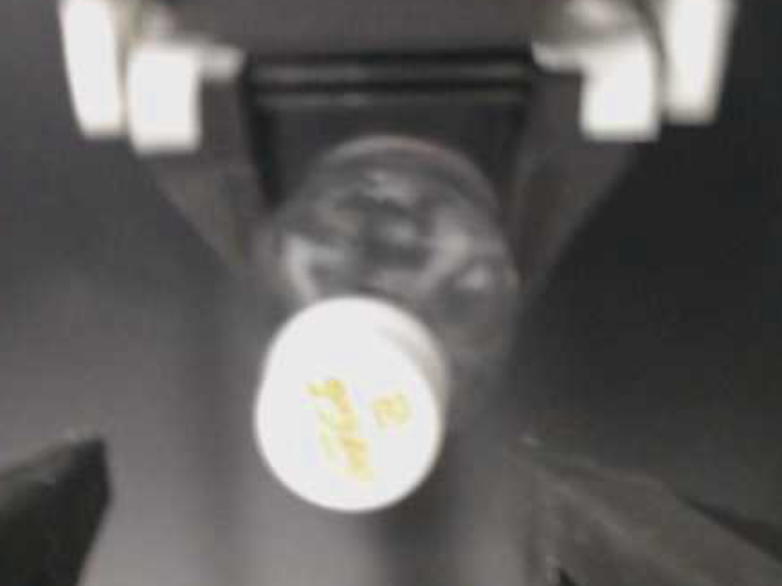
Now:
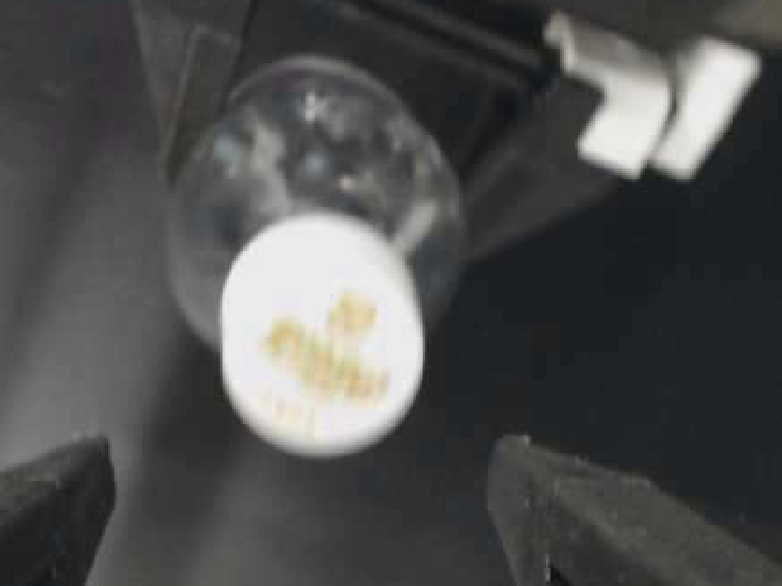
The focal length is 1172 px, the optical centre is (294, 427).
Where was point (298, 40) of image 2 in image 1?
[346, 137]
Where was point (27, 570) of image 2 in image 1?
on the gripper
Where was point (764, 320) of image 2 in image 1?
out of view
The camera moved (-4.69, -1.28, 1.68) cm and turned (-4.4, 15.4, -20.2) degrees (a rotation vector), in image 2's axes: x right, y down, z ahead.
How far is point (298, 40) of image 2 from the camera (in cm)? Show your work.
Match in image 1: (346, 137)
Lens distortion: small
Without the rotation = (346, 137) rotated by (4.4, -15.4, 20.2) degrees = (149, 18)
Disparity in x = 149 - 298 = -149 px
Pixels from centre = 149 - 294 = -145 px
Depth = (focal length * move right - pixels from centre * move ahead) / disparity = (1172 * (-4.69) - (-145) * 1.68) / (-149) = (-5496.68 - (-243.6)) / (-149) = -5253.08 / (-149) = 35.3 cm
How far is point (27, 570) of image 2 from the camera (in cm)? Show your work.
Match in image 1: it moves with the camera, so can't triangulate
Estimated depth ~ 12.4 cm
